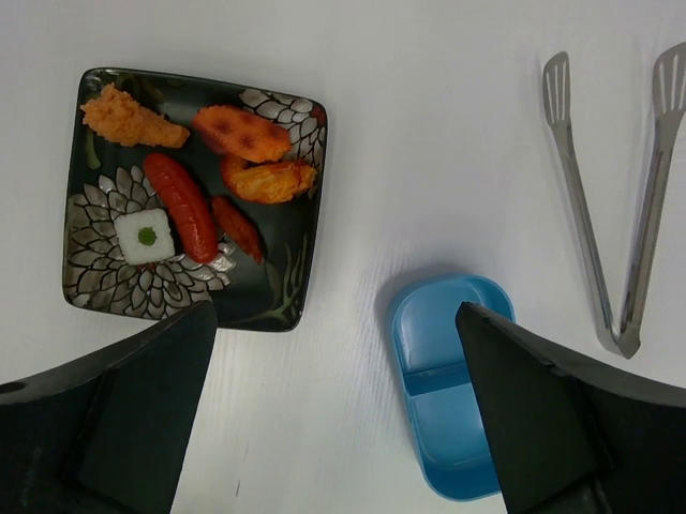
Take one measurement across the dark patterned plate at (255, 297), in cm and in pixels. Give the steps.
True size ≈ 19.6 cm
Edge pixels: (68, 185), (317, 214)
Size in the image = √((317 - 68)² + (214 - 185)²) = 251 px
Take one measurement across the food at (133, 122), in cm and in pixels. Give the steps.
True size ≈ 3.2 cm
Edge pixels: (121, 144), (143, 107)
Size in the image = √((143 - 121)² + (144 - 107)²) = 43 px
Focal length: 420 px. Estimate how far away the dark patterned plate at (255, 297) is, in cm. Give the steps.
Distance from the camera = focal length × true size / size in the image = 420 × 19.6 / 251 = 32.8 cm
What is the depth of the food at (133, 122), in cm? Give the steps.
Distance from the camera = focal length × true size / size in the image = 420 × 3.2 / 43 = 31.3 cm
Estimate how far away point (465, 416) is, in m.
0.383
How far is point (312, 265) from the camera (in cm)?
36.4
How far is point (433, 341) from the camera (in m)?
0.375
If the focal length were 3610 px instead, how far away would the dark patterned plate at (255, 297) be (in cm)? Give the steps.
Distance from the camera = focal length × true size / size in the image = 3610 × 19.6 / 251 = 281.9 cm
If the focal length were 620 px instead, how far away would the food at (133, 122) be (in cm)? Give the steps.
Distance from the camera = focal length × true size / size in the image = 620 × 3.2 / 43 = 46.1 cm
